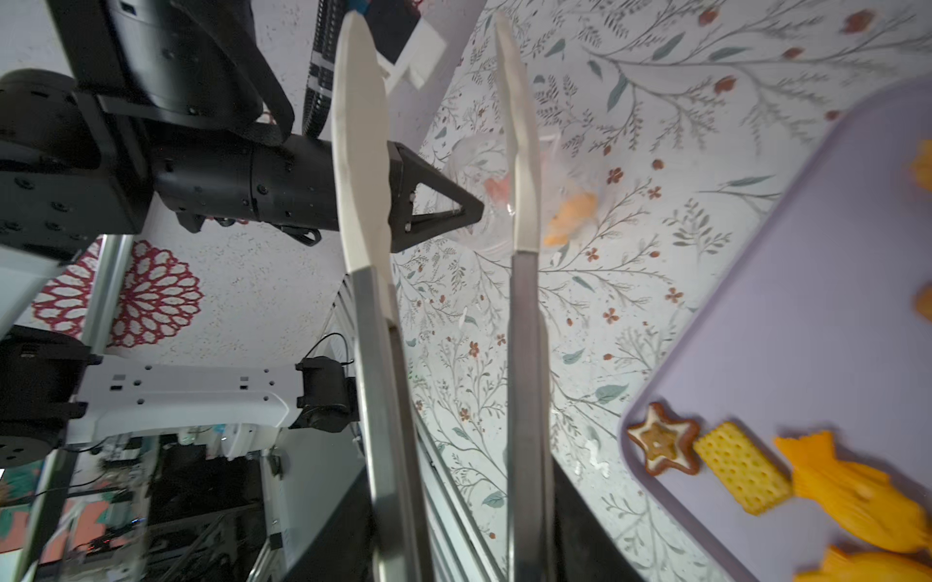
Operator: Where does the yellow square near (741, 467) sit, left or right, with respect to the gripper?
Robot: I'm going with right.
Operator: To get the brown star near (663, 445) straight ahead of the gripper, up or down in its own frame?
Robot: Shift down.
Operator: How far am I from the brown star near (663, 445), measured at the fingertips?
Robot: Looks like 0.224 metres.
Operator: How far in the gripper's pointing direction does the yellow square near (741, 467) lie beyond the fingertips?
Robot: About 0.084 metres.
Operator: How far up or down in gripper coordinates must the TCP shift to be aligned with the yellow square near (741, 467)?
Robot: The gripper should go 0.113 metres down.
